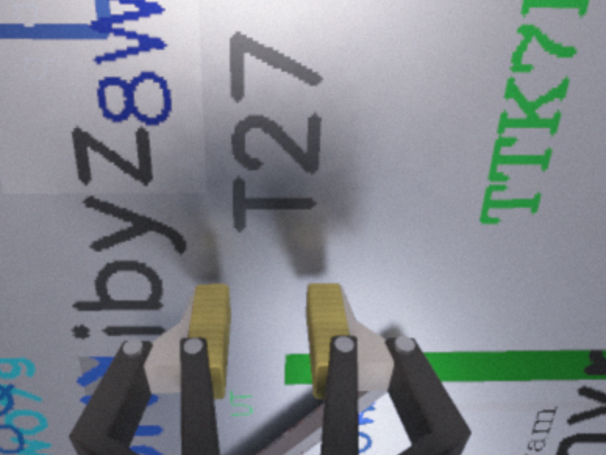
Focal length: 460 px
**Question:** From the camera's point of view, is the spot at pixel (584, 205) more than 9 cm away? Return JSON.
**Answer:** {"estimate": true}

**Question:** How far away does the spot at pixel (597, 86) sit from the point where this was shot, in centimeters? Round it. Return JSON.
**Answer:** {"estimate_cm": 13}

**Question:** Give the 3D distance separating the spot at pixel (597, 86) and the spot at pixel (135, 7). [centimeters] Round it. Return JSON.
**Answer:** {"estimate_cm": 13}

